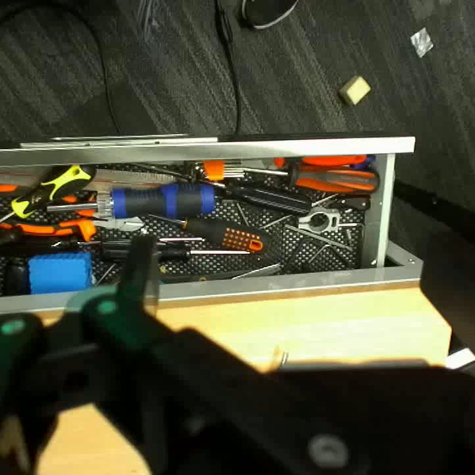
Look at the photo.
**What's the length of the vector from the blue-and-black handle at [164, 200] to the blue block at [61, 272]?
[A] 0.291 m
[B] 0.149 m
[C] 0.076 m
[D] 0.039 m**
B

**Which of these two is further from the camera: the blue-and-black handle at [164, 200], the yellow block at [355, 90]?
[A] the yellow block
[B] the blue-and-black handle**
A

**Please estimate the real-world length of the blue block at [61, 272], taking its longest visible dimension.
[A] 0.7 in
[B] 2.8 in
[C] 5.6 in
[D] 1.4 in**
B

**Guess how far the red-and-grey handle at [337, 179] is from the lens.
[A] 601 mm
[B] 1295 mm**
A

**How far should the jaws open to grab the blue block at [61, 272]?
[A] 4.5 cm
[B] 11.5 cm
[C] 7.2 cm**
A

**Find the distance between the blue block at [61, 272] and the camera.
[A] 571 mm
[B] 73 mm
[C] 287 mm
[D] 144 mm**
A

